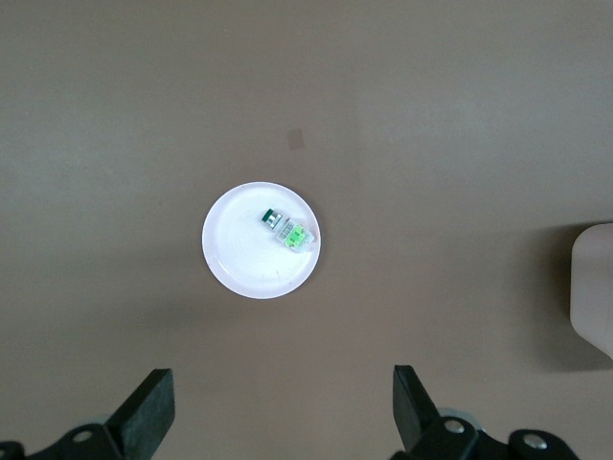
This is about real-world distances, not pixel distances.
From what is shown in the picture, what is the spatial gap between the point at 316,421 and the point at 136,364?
0.320m

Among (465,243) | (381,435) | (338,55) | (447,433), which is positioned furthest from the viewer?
(381,435)

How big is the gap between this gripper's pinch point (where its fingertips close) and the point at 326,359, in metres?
0.481

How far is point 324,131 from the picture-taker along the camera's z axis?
0.571m

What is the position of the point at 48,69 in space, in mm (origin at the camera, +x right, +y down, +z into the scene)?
(-393, -248, 554)

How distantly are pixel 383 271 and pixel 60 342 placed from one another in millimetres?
547

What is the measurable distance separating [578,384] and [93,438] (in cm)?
76.9

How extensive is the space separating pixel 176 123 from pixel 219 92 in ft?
0.267

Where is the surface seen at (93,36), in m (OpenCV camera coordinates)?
(-0.323, -0.294, 0.549)

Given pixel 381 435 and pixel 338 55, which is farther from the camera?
pixel 381 435

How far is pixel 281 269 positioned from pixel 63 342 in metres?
0.385

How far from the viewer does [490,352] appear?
24.47 inches

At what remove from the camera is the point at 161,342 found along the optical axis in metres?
0.614

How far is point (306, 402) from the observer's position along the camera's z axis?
0.630m

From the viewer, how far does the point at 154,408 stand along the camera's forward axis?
5.17 inches

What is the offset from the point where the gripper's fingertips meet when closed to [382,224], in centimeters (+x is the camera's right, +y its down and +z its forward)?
(12.6, -7.7, 42.7)

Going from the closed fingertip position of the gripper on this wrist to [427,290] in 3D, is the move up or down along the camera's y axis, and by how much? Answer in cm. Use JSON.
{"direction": "down", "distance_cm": 3.1}

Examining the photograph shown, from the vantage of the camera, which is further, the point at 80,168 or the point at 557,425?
the point at 557,425

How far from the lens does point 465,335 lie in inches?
24.30

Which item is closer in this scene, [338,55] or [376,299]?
[338,55]

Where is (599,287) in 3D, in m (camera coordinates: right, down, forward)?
(0.410, 0.076, 0.521)

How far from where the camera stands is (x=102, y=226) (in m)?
0.587

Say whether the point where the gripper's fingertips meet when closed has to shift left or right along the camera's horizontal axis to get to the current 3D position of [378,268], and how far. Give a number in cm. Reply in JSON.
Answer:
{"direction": "right", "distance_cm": 12.2}

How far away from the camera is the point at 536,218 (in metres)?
0.591

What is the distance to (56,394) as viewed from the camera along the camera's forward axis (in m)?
0.624

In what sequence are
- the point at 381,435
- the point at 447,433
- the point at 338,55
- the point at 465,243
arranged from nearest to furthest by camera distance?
the point at 447,433, the point at 338,55, the point at 465,243, the point at 381,435

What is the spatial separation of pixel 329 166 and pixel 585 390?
1.911 feet
